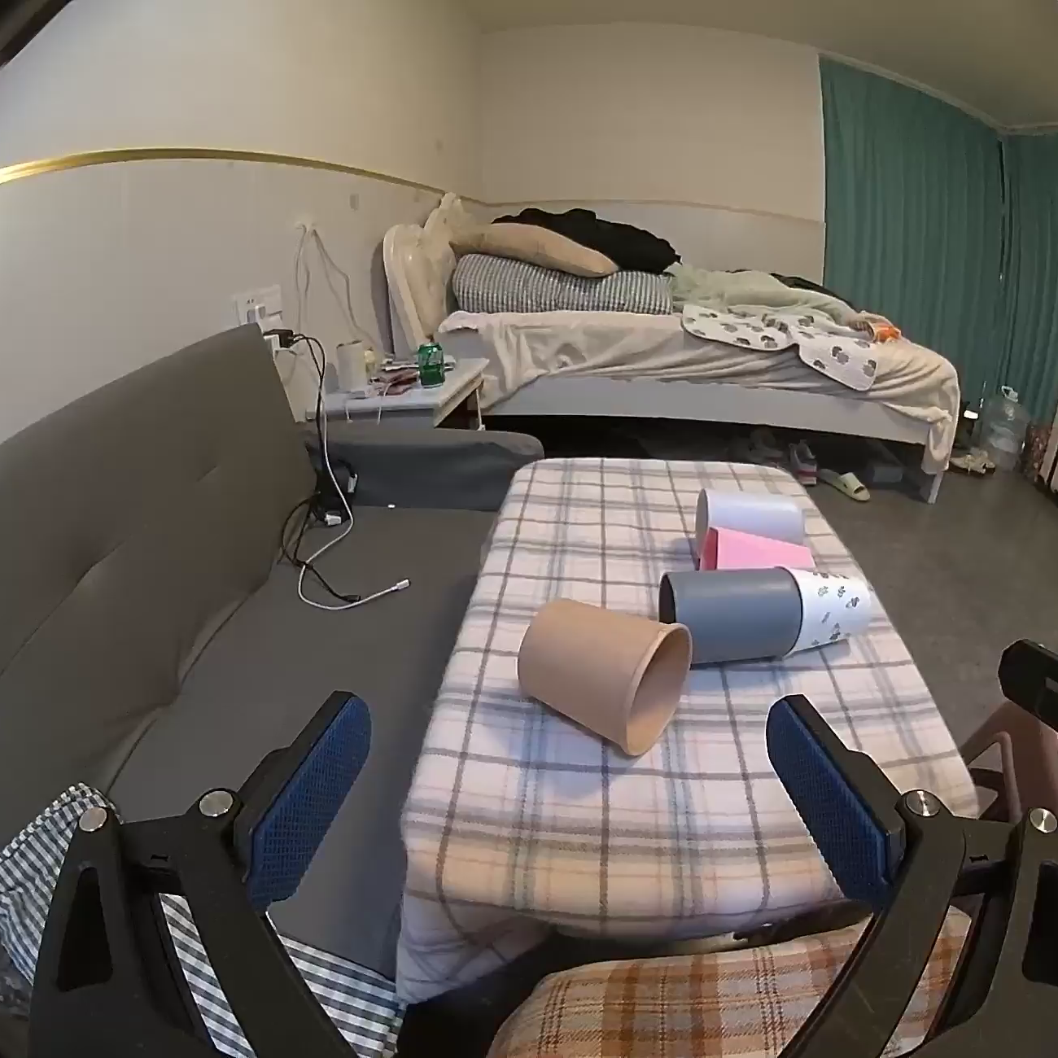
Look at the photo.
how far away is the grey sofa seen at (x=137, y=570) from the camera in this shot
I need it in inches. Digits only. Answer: 21
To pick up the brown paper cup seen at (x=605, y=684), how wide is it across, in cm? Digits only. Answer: 8
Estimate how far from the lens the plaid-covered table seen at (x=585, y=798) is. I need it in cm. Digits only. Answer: 29
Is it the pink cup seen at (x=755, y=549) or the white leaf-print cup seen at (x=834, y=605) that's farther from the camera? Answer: pink cup
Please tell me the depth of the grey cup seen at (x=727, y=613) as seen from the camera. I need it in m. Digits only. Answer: 0.34
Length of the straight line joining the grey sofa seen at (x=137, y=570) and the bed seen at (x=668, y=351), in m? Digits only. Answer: 1.57
